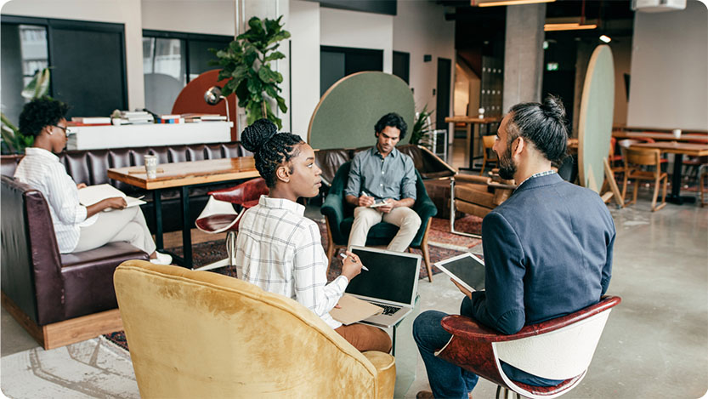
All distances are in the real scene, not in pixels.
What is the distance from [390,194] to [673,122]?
8418 mm

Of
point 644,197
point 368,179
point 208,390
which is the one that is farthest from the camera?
point 644,197

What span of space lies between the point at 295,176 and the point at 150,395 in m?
0.84

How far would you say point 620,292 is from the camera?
4.18 metres

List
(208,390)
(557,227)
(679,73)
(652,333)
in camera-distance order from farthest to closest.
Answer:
(679,73)
(652,333)
(557,227)
(208,390)

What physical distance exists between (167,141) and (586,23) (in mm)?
11156

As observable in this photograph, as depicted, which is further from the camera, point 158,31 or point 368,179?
point 158,31

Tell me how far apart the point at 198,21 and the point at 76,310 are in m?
7.22

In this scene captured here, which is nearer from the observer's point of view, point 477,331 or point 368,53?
point 477,331

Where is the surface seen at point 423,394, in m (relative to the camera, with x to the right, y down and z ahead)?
(0.31, 0.85, 2.45)

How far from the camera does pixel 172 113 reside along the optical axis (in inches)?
350

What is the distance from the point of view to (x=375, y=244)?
169 inches

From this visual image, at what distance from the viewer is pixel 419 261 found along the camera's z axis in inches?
94.0

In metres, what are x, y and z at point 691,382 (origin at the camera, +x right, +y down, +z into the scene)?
(1.70, 0.92, 2.81)

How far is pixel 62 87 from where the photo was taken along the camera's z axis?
8.09 m

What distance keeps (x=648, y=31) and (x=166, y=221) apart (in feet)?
31.6

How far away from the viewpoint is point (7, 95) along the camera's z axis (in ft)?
25.6

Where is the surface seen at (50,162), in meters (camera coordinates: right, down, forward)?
(-1.81, -0.22, 3.34)

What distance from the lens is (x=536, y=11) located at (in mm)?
10086

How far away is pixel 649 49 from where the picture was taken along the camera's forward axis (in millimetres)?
10586

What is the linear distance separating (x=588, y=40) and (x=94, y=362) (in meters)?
16.7

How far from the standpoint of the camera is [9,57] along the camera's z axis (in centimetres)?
771

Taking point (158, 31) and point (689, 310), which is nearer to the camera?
point (689, 310)
